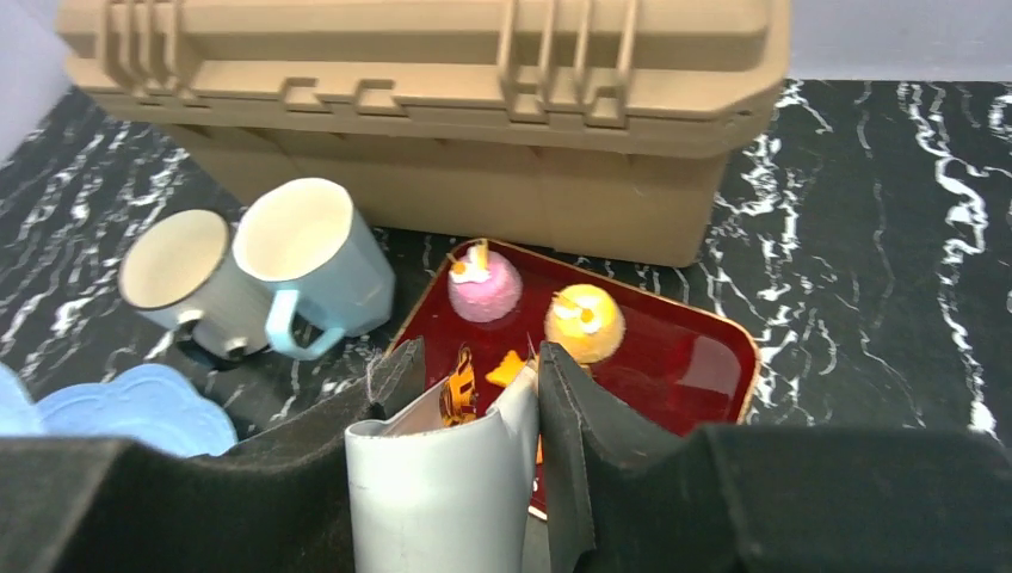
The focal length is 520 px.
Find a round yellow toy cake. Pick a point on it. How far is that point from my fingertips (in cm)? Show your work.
Where the fingertips would meet: pixel (479, 353), depth: about 14.9 cm
Round yellow toy cake: pixel (585, 322), depth: about 34.9 cm
Forward = object depth - fingertip depth = 34.9 - 14.9 = 20.0 cm
Right of the fingertips: about 6.1 cm
Down from the fingertips: about 0.3 cm
Distance = sqrt(forward^2 + right^2 + down^2) = sqrt(20.0^2 + 6.1^2 + 0.3^2) = 20.9 cm
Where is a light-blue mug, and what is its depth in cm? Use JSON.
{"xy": [307, 250], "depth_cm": 32.9}
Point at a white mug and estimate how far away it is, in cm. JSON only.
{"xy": [187, 289], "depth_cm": 35.0}
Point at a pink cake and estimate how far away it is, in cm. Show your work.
Location: (486, 299)
Edge pixels: (453, 305), (517, 273)
Size in pixels = sqrt((517 - 453)^2 + (305 - 273)^2) = 72 px
Physical size: about 5.5 cm
Distance = focal length * physical size / size in pixels = 520 * 5.5 / 72 = 39.7 cm
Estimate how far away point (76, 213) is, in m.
0.56
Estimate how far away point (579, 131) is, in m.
0.26
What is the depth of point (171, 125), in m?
0.38
